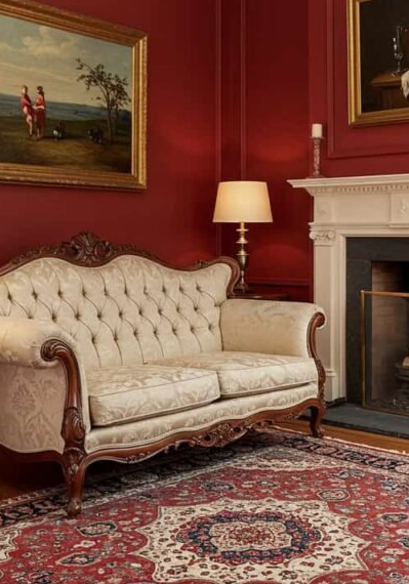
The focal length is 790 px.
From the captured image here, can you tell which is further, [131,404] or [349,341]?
[349,341]

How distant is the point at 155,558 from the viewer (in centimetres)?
249

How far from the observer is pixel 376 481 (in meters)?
3.25

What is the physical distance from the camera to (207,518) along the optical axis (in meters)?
2.84

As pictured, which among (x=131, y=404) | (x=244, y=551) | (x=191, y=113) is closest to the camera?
(x=244, y=551)

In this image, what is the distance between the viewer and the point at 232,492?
314 cm

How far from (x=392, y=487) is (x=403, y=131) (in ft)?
6.92

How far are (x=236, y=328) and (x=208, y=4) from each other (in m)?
2.36

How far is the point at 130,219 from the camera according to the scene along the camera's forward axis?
4.74 metres

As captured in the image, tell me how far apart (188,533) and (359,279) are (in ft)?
7.59

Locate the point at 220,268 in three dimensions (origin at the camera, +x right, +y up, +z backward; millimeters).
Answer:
(93, 131, -4435)

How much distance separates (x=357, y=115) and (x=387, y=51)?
390 mm

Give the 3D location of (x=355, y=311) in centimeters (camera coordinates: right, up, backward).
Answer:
(89, -12, -462)

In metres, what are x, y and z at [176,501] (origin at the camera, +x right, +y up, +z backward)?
(-0.10, -0.80, -3.04)

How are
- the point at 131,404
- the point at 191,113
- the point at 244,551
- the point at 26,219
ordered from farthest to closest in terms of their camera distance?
1. the point at 191,113
2. the point at 26,219
3. the point at 131,404
4. the point at 244,551

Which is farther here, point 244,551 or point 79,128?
point 79,128

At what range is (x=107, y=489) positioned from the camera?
3.21 meters

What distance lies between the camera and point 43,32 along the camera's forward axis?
4.16 meters

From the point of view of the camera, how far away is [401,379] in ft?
14.7

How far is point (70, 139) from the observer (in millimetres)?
4319

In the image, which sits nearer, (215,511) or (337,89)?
(215,511)

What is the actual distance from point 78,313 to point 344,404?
177 cm

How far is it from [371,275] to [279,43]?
5.58 ft
